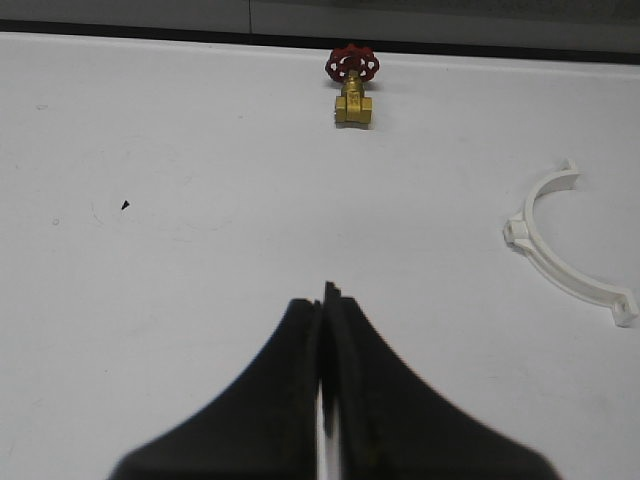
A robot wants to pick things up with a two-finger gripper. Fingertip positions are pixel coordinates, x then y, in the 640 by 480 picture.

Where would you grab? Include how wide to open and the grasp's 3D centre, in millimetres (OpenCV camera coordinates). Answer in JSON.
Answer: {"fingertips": [[331, 88], [374, 93]], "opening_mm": 41, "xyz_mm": [31, -123, 474]}

